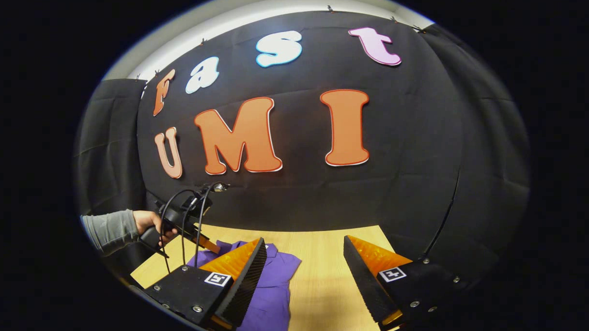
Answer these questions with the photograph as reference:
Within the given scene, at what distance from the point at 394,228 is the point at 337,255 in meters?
0.339

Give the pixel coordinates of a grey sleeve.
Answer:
[113, 231]

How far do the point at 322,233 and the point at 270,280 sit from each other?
0.370 m

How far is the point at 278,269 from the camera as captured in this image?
17.17 inches

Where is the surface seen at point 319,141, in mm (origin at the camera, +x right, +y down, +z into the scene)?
(84, -91, 507)

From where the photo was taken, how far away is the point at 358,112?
1.486 feet

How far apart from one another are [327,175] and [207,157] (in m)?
0.492

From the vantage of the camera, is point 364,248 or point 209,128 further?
point 209,128

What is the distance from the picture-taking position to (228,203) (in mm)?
673

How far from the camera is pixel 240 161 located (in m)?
0.562

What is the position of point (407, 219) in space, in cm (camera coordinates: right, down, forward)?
(54.3, 28.6, 55.6)

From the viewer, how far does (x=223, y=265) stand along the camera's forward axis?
0.083 m

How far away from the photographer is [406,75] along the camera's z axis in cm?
36.4

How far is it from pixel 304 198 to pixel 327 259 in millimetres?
296

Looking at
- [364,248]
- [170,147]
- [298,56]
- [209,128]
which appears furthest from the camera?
[170,147]

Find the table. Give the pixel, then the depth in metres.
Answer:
(327, 284), 0.342 metres

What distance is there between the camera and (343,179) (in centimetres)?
55.2

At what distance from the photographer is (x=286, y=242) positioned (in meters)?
0.626

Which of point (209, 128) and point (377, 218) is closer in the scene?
point (209, 128)
